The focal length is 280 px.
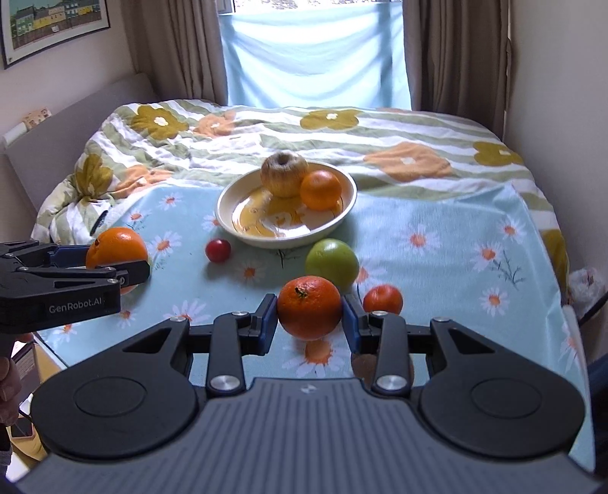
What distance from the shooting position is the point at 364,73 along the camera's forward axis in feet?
4.65

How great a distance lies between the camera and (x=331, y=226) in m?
0.33

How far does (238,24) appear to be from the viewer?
1.33 metres

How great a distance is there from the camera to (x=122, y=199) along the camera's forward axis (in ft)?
2.98

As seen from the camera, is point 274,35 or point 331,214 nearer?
point 331,214

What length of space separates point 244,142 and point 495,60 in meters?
1.30

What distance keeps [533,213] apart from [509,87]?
905mm

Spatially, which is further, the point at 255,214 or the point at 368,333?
the point at 255,214

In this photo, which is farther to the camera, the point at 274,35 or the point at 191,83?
the point at 191,83

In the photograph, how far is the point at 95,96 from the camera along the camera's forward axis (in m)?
1.08

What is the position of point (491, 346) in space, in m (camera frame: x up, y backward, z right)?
(-0.033, -0.066, 0.055)

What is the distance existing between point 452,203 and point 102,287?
0.45 metres

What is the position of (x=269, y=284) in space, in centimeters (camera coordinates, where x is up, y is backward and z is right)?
(-5.7, -31.8, -4.3)

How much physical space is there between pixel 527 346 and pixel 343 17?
166.2 centimetres

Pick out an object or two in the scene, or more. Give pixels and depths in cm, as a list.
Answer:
- bowl [350,189]: 39.5 cm
- cherry tomato [218,250]: 34.2 cm
- small tangerine [309,307]: 12.3 cm
- big green apple [332,263]: 27.8 cm

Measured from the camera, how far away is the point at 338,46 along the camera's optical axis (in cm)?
134.4

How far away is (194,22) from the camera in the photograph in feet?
3.97

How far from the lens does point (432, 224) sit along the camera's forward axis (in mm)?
365
